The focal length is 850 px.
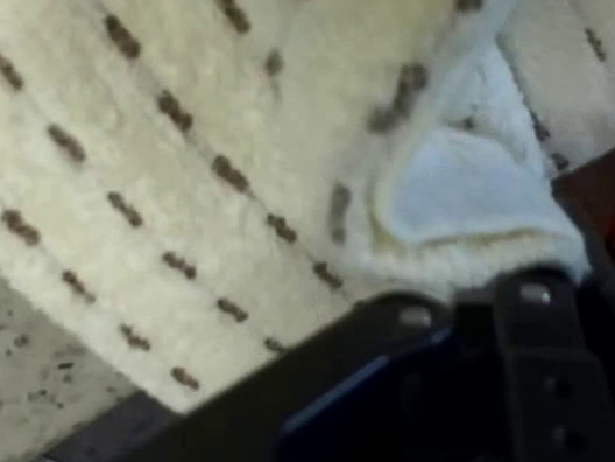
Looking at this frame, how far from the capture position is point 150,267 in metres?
0.200

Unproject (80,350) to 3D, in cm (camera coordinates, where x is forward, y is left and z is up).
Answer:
(22.8, 5.7, -3.0)

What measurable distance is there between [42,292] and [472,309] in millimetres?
111

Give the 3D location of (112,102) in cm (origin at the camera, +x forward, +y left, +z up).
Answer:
(18.1, 4.1, 2.7)

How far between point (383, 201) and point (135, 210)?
0.241 feet

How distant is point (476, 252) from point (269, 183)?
0.066m

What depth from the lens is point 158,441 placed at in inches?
3.90

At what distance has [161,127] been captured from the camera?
0.185m

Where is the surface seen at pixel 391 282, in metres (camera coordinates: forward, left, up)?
(0.142, -0.014, -0.008)

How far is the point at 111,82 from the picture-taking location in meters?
0.179

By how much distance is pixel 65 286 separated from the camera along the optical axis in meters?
0.202

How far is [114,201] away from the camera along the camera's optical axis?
0.192 meters

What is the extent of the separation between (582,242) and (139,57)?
0.096 metres

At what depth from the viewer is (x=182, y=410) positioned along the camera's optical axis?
0.227m

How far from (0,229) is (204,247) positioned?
4.4cm

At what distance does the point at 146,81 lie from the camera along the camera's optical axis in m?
0.180

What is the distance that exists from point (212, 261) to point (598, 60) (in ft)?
0.335

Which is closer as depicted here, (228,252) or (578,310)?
(578,310)

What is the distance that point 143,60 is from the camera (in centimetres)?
17.8
